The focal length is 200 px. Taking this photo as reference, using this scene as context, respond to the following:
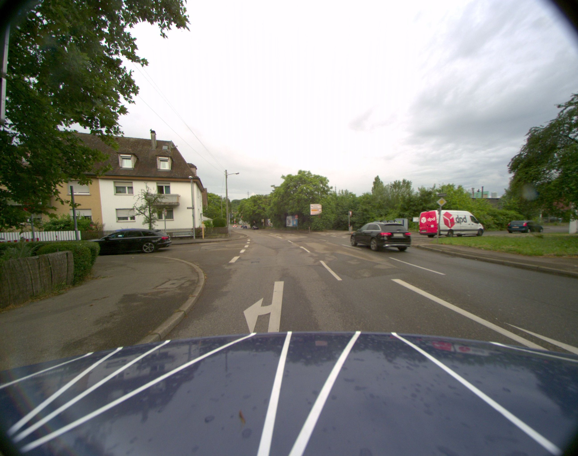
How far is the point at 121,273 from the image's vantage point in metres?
7.02

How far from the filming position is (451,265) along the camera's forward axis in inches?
321

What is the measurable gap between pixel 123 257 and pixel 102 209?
44.9 feet

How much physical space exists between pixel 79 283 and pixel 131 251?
25.2ft

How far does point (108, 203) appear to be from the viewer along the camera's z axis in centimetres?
2105

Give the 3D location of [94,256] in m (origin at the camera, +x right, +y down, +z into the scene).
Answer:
(-5.92, 0.78, 6.14)

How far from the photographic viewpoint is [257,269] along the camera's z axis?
7.89m

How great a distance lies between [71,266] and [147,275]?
193 centimetres

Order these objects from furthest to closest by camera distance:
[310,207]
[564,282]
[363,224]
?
1. [363,224]
2. [310,207]
3. [564,282]

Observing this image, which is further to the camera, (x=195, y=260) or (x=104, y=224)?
(x=104, y=224)

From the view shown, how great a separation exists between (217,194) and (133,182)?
57.9 meters

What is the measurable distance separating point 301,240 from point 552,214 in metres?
16.2

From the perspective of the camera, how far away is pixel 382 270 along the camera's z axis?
7.18m

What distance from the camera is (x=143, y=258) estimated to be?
1016 centimetres

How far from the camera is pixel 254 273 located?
7273 mm

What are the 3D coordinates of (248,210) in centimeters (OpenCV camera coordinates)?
(-1485, -719, 7199)

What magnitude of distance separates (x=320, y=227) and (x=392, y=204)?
55.4ft

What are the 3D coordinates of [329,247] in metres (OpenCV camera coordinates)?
(2.80, 1.22, 14.41)

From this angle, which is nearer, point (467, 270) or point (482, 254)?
point (467, 270)

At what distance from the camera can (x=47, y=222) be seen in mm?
5726

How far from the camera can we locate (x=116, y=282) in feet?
19.5

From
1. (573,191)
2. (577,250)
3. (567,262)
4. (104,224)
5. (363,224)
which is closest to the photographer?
(567,262)

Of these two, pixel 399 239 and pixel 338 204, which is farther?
pixel 338 204
